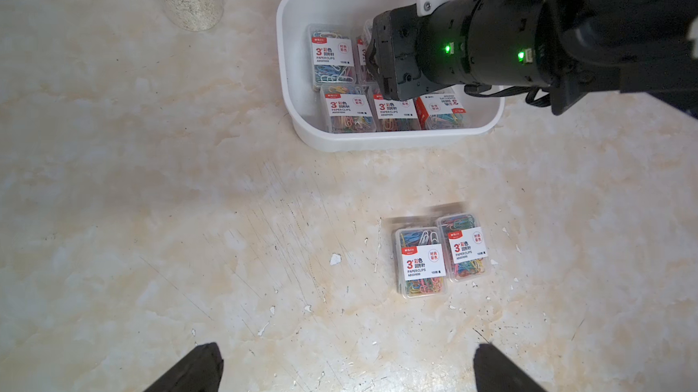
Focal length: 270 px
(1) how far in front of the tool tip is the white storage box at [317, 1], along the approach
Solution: About 29 cm
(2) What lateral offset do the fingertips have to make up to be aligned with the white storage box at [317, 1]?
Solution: 2 cm to the left
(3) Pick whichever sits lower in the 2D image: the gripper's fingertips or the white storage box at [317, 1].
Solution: The gripper's fingertips
